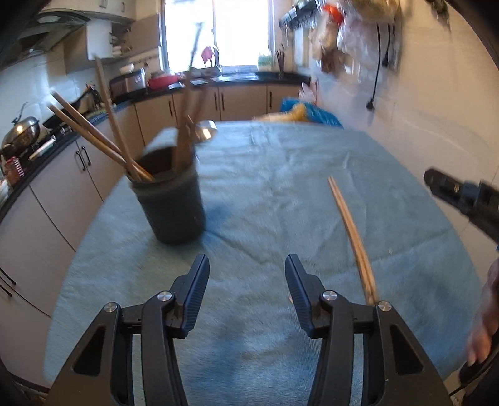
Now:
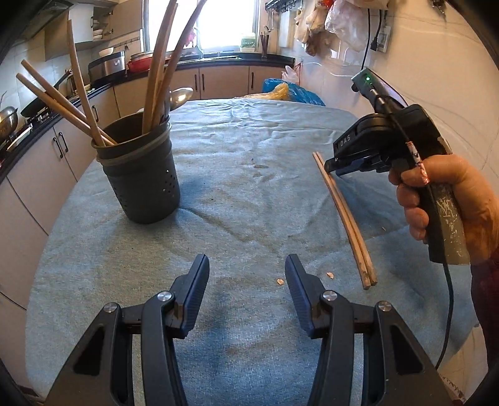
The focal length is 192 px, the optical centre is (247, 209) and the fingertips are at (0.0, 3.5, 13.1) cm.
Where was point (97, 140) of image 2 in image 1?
[132, 173]
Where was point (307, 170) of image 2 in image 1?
[321, 196]
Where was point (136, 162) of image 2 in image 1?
[168, 194]
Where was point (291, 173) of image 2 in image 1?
[307, 199]
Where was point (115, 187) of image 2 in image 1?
[147, 212]
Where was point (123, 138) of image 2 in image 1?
[154, 169]
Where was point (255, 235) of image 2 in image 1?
[272, 258]
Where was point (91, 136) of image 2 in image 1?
[126, 168]
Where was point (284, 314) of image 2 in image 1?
[294, 327]
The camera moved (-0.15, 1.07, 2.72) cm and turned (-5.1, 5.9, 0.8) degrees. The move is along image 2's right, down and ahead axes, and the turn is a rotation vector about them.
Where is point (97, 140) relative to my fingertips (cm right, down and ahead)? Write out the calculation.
Same point in image 1: (132, 173)
Lens distortion: too large to triangulate
Depth by eye: about 12.4 cm
Right of the camera: about -13.5 cm
Down from the camera: about -6.1 cm
From the fingertips = (right, down, depth) - fingertips = (-13.5, -6.1, 12.4) - (0.0, 3.5, 13.1) = (-13.5, -9.6, -0.7) cm
Between the fingers? no
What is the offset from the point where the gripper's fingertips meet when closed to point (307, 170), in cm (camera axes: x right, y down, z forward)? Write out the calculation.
Same point in image 1: (321, 196)
Lens distortion: small
With the camera's turn undone = (321, 196) rotated by (5.1, -5.9, -0.8) degrees = (299, 179)
Shift in y = 179 - 170 = 9 px, too small to triangulate
Depth by eye: about 27.4 cm
Right of the camera: about 8.9 cm
Down from the camera: about -5.9 cm
From the fingertips = (right, down, depth) - fingertips = (8.9, -5.9, 27.4) - (0.0, 3.5, 13.1) = (8.9, -9.4, 14.3) cm
Between the fingers? no
